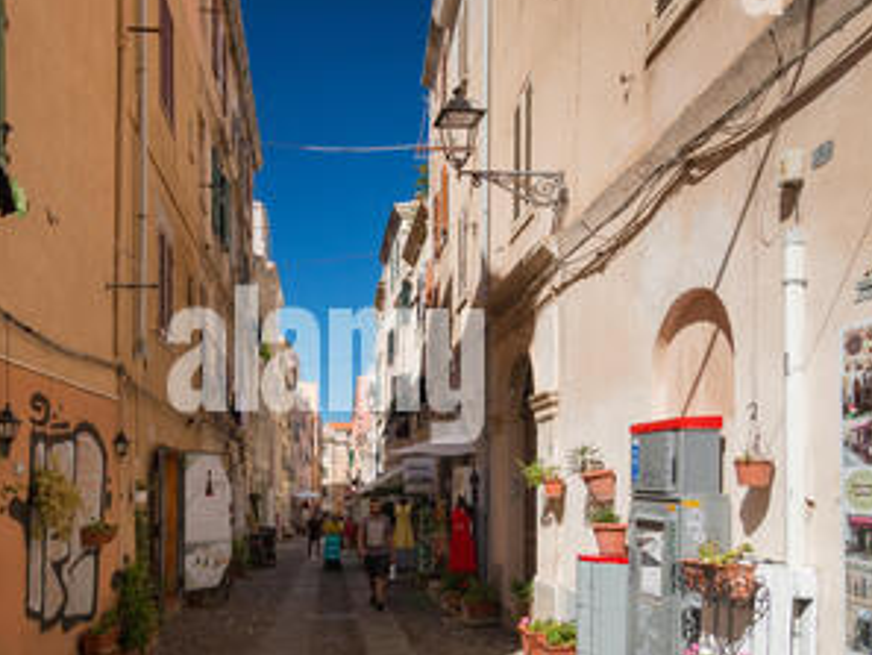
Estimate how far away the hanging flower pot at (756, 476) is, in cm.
505.9
